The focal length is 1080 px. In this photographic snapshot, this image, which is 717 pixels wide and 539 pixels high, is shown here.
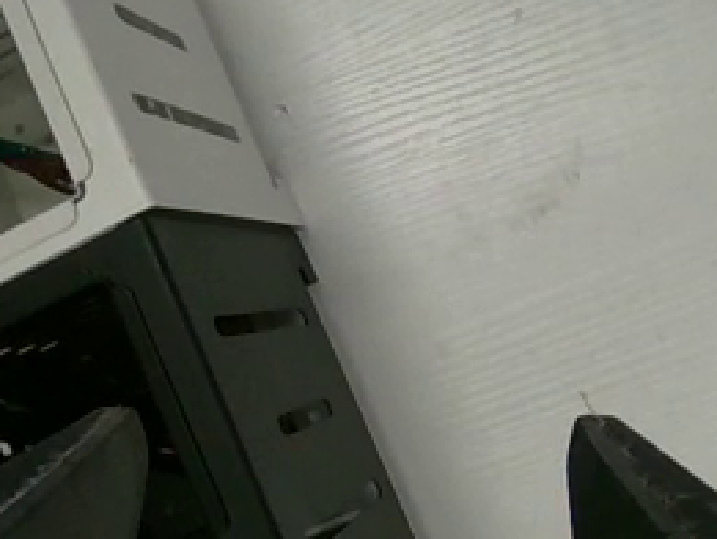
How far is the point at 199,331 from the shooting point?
27.3cm

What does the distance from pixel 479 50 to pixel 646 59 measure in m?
0.06

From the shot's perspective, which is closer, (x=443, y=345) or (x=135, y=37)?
(x=135, y=37)

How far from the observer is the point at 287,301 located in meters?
0.35

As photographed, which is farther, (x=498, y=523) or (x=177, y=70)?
(x=498, y=523)

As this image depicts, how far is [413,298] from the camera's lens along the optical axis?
389mm

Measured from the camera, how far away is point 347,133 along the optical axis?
1.298 feet

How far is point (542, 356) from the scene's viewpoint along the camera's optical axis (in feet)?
1.24

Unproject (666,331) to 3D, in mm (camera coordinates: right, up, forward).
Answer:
(106, -21, 367)

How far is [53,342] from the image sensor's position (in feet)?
0.96

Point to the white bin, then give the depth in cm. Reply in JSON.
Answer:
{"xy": [111, 26], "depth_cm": 30.2}

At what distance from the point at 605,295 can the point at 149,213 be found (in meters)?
0.17

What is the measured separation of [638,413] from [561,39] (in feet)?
0.44

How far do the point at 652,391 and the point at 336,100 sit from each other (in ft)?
0.50

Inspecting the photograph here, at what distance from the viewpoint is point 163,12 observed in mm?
350

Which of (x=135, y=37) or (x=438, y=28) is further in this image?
(x=438, y=28)

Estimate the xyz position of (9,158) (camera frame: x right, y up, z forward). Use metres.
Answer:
(-0.107, 0.034, 0.335)

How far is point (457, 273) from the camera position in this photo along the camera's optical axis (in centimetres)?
38.5
